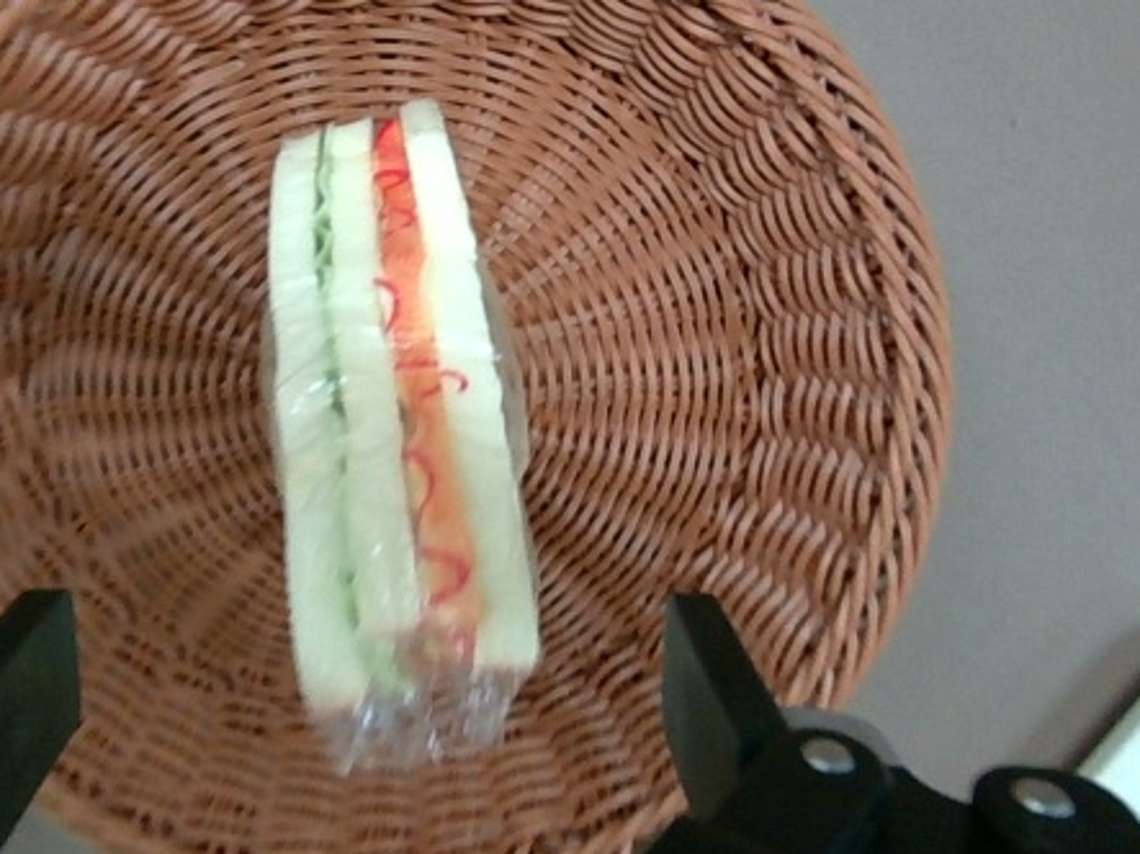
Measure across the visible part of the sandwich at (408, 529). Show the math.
Real span ≈ 14.8 cm
Endpoints: (370, 118), (430, 761)
Span in the image = √((430 − 370)² + (761 − 118)²) = 646 px
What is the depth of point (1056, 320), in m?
0.31
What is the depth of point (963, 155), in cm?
30.4
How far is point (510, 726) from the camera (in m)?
0.30
